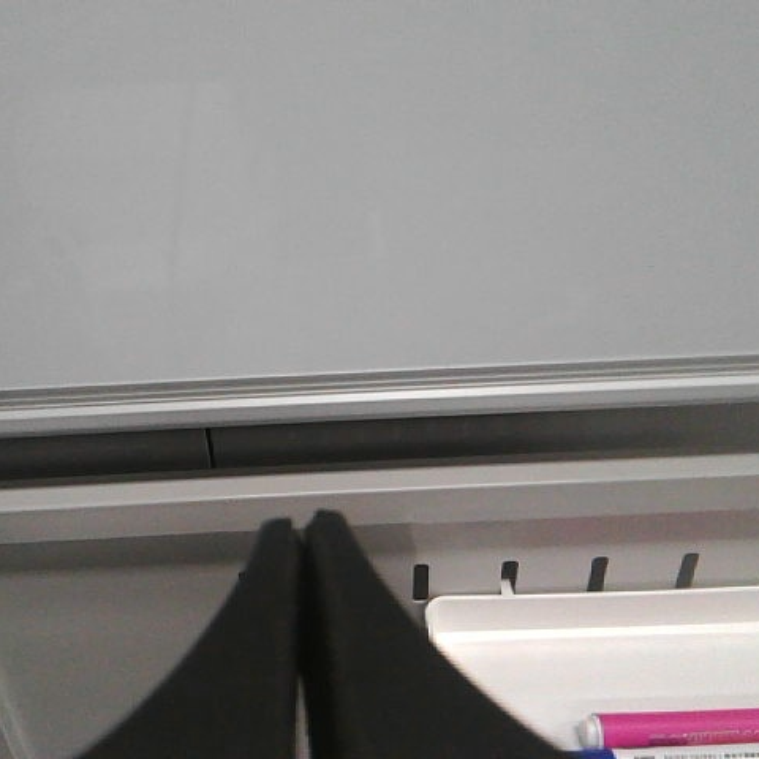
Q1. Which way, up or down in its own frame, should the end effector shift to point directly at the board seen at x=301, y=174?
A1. In the tool frame, pointing straight at the board seen at x=301, y=174 requires the gripper to move up.

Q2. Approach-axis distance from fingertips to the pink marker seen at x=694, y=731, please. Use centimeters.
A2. Close to 15.0 centimeters.

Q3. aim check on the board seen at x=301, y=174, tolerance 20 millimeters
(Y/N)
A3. N

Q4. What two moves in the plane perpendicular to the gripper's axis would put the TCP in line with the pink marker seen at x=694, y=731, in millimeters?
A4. It's 164 millimeters to the right and 188 millimeters down.

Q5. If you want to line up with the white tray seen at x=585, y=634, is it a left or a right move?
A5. Right for the white tray seen at x=585, y=634.

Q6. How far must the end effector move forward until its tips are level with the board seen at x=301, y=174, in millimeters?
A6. About 164 millimeters along the axis.

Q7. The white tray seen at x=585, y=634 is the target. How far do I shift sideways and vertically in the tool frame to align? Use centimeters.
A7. Aligning the claw with the white tray seen at x=585, y=634 in the gripper's frame takes 13.5 centimeters to the right and 18.0 centimeters down.

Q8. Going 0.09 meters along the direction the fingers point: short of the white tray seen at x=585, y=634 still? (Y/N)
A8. Y

